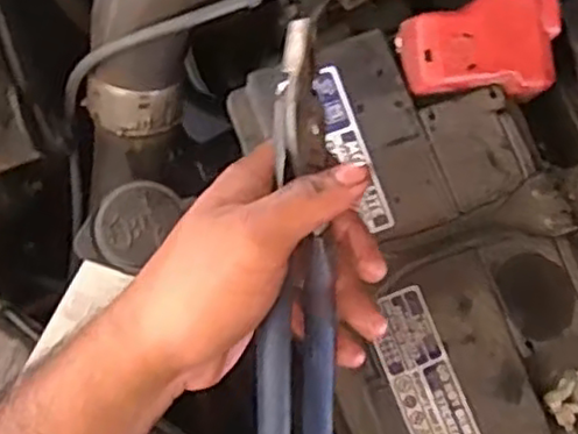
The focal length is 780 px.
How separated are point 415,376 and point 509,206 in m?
0.11

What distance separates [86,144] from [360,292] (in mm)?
271

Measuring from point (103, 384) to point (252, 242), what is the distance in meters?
0.08

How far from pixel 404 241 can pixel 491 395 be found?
9.9 centimetres

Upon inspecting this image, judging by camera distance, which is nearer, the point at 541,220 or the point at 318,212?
the point at 318,212

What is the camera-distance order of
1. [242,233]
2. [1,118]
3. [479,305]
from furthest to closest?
1. [1,118]
2. [479,305]
3. [242,233]

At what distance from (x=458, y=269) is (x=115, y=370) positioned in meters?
0.22

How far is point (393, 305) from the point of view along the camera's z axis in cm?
44.7

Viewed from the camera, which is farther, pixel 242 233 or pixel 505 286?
pixel 505 286

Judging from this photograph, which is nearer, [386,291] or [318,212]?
[318,212]

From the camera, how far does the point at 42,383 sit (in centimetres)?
31.5

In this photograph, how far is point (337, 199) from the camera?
32.3 centimetres

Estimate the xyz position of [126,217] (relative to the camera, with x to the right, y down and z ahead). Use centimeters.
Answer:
(-8.6, 0.0, 41.2)

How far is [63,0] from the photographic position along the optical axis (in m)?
0.54

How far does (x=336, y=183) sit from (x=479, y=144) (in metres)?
0.17

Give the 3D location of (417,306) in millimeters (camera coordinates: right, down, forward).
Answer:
(74, 52, 449)

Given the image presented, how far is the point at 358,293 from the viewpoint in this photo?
1.198 ft

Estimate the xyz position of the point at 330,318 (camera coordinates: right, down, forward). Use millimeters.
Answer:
(20, 48, 370)

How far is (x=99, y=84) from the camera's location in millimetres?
501

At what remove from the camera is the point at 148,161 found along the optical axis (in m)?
0.54

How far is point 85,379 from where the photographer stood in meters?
0.31

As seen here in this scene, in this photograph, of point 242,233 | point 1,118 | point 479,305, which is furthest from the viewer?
point 1,118

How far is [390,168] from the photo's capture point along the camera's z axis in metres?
0.47
